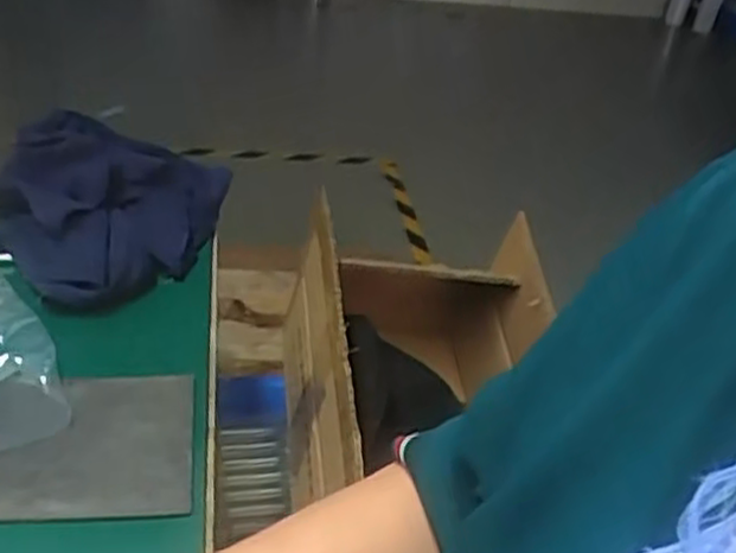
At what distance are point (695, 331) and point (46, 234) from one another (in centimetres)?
49.6

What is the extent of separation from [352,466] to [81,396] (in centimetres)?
19.4

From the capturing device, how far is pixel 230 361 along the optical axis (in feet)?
4.915

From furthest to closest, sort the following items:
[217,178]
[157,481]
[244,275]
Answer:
[244,275], [217,178], [157,481]

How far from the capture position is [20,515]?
43.1 cm

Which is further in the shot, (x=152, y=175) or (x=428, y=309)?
(x=428, y=309)

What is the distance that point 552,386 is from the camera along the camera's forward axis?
27.9 centimetres

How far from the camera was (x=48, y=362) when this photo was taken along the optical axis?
51.0 centimetres

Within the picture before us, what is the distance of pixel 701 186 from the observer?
26.4cm

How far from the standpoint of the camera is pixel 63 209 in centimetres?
59.6

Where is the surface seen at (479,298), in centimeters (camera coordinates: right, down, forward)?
(10.4, 2.1, 80.6)

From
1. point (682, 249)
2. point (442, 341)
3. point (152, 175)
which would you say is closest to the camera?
point (682, 249)

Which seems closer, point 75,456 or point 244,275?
point 75,456

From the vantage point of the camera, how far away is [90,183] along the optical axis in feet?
2.017

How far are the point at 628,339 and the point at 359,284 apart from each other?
502 mm

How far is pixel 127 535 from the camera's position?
0.426m

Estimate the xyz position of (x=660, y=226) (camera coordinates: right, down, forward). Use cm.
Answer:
(8.9, -1.5, 26.7)

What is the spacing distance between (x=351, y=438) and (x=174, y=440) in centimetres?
15.9

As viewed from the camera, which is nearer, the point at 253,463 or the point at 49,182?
the point at 49,182

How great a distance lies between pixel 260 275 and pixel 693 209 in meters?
1.580

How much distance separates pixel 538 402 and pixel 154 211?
0.434m

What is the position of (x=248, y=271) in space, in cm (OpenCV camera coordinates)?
(-25.2, -1.1, 178.4)

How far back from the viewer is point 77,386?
51.6 cm
